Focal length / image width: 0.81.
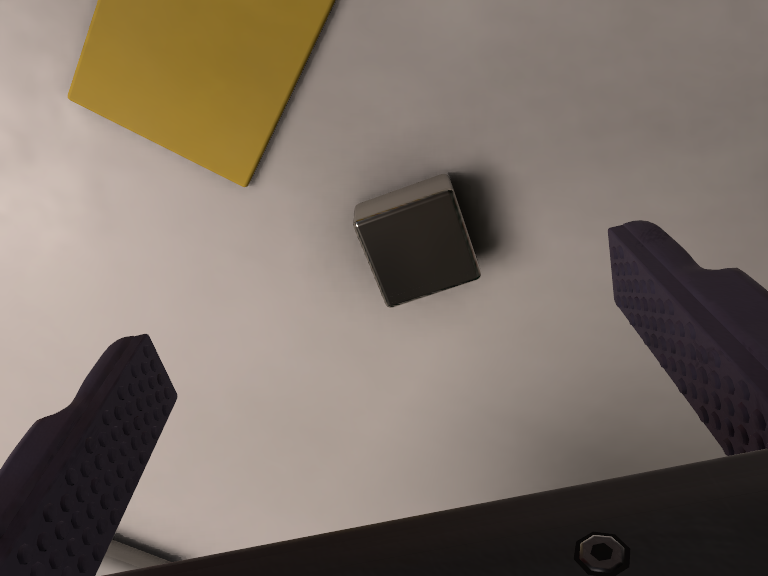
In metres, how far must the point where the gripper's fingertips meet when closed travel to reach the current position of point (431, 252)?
0.152

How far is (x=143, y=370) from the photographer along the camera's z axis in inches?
5.76

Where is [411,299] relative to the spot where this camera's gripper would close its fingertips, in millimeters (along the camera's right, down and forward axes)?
(15, -1, 159)

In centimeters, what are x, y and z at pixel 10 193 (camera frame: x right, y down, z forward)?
(-18.6, -4.7, 31.4)

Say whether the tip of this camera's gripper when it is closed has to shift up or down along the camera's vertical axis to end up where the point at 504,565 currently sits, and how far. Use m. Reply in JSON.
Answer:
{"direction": "down", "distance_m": 0.018}

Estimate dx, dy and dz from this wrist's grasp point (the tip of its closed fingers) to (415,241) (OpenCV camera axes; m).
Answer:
(0.016, -0.029, 0.145)

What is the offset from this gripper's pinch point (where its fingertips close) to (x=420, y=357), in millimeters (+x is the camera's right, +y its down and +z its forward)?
(22, 33, 207)

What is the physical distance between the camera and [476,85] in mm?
293

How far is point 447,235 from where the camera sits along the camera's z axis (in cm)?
29.6

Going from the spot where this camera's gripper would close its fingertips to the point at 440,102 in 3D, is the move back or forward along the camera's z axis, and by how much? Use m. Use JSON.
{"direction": "forward", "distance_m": 0.144}

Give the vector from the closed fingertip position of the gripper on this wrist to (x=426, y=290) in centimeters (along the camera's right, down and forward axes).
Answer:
(2.2, -0.6, 15.7)

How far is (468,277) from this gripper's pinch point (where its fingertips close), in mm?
160

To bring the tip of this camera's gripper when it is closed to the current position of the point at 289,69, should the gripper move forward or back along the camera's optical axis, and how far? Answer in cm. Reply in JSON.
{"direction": "forward", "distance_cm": 13.2}

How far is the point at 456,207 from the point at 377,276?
5.1 centimetres

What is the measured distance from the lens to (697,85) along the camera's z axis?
0.294 m

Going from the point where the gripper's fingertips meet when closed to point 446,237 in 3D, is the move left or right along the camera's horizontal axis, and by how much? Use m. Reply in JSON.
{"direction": "right", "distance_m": 0.031}

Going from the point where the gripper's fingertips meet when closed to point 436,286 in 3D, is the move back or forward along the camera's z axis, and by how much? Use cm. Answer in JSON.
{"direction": "forward", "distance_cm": 15.6}

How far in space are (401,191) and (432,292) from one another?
5.2 centimetres

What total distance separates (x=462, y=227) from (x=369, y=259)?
4.7 cm

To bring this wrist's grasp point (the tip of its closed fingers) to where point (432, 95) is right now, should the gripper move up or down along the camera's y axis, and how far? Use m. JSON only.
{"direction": "up", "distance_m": 0.097}
